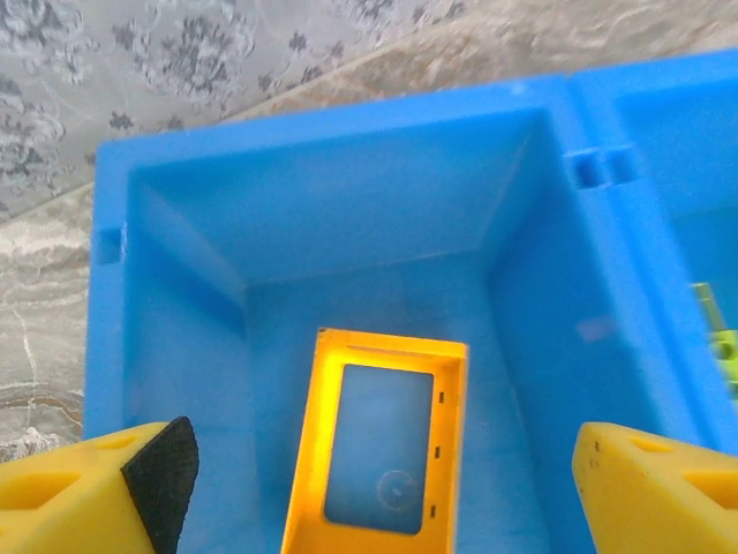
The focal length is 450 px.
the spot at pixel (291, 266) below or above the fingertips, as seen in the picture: Above.
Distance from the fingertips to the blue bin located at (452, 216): 13 cm.
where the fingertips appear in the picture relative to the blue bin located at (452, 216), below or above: Below.
